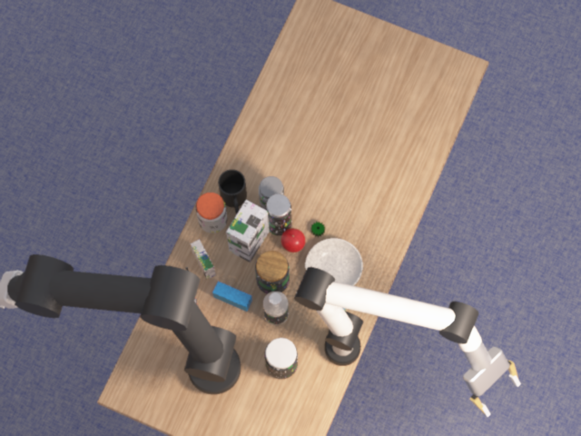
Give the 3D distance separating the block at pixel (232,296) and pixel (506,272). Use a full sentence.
distance from the block at pixel (232,296) to pixel (506,272) is roughly 1.21 m
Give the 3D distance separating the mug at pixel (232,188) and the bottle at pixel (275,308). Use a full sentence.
distance from the mug at pixel (232,188) to the bottle at pixel (275,308) is roughly 0.40 m
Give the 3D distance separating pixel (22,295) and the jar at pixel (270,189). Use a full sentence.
distance from pixel (22,295) to the jar at pixel (270,189) is roughly 0.80 m
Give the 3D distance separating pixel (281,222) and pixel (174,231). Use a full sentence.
distance from pixel (281,222) to pixel (174,231) is roughly 0.99 m
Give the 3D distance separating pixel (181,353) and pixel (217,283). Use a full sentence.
distance from pixel (181,353) to pixel (217,283) is roughly 0.20 m
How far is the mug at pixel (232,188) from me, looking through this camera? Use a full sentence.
The mug at pixel (232,188) is at a depth of 3.68 m.
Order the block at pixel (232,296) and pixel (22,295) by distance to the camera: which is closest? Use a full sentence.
Of the block at pixel (232,296) and pixel (22,295), the camera is closer to pixel (22,295).
